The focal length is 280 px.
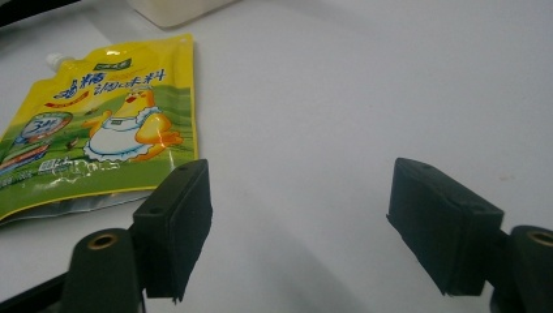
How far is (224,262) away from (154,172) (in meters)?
0.072

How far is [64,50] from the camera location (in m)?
0.332

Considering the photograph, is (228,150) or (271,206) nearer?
(271,206)

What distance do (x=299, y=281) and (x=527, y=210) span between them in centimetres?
12.4

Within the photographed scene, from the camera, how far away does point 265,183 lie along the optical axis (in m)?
0.176

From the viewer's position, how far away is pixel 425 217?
0.080 metres

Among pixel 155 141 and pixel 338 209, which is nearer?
pixel 338 209

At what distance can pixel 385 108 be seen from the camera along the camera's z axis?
20.6 centimetres

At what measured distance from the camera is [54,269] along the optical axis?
0.156 metres

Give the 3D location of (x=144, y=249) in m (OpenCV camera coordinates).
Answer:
(-0.031, 0.022, 0.067)

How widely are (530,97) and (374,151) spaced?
0.399 ft

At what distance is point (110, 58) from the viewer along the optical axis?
275 mm

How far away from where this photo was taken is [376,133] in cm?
19.2

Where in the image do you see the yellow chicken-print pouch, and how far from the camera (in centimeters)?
(98, 123), 20.0 centimeters

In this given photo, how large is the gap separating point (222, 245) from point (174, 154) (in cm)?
7.0

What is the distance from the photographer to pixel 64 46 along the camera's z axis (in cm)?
33.9

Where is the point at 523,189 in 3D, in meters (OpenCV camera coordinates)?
(0.135, 0.018, 0.154)

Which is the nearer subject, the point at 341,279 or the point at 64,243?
the point at 341,279
